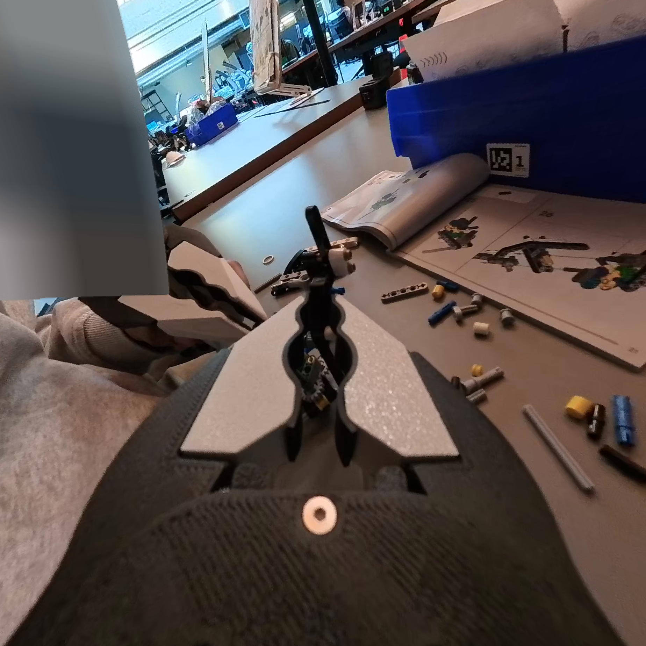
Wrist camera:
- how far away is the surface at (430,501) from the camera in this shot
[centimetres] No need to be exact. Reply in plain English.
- The surface at (430,501) lies at roughly 5 cm from the camera.
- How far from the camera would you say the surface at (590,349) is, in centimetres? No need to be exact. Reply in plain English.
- Along the camera's viewing axis, the surface at (590,349) is 15 cm out.
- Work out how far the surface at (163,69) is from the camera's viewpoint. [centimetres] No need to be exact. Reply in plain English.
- The range from the camera to the surface at (163,69) is 436 cm.
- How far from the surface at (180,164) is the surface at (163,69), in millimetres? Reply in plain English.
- distance from the surface at (163,69) to the surface at (180,164) is roughly 4673 mm
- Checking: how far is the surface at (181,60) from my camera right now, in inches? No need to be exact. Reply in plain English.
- The estimated depth of the surface at (181,60) from the camera is 172 in.
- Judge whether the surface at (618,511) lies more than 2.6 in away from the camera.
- yes
